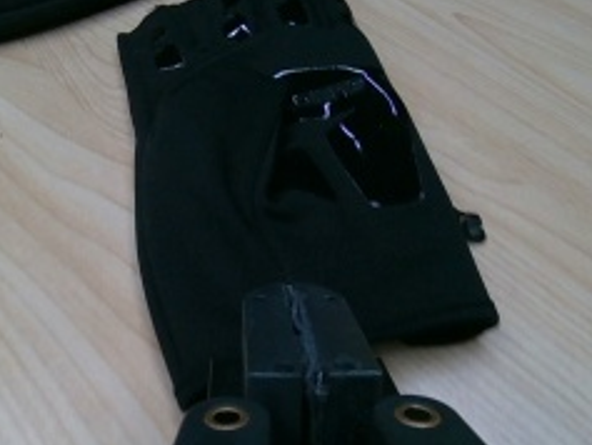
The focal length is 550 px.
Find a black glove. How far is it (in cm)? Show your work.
Location: (291, 191)
Edges: (139, 213), (420, 144)
Size in the image = √((420 - 139)² + (213 - 144)²) = 289 px
Physical size ≈ 9.8 cm
Depth = focal length · physical size / size in the image = 550 · 9.8 / 289 = 18.7 cm
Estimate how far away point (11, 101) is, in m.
0.227
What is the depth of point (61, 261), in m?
0.178
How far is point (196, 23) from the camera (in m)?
0.226
